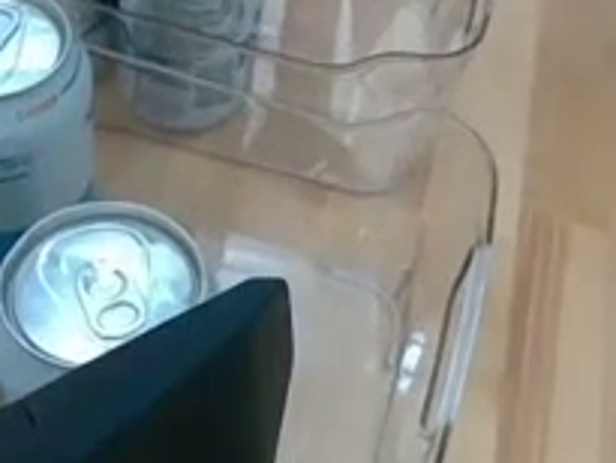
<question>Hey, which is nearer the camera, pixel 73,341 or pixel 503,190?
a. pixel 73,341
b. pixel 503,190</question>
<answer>a. pixel 73,341</answer>
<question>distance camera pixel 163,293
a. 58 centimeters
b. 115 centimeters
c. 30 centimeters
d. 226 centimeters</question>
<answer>c. 30 centimeters</answer>
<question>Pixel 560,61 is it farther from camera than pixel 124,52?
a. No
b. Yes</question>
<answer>b. Yes</answer>
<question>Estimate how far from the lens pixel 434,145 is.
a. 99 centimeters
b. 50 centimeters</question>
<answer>b. 50 centimeters</answer>
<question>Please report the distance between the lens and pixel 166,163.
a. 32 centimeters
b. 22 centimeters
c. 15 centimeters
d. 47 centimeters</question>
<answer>d. 47 centimeters</answer>
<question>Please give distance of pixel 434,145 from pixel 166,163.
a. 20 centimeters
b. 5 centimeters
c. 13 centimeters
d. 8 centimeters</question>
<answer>c. 13 centimeters</answer>
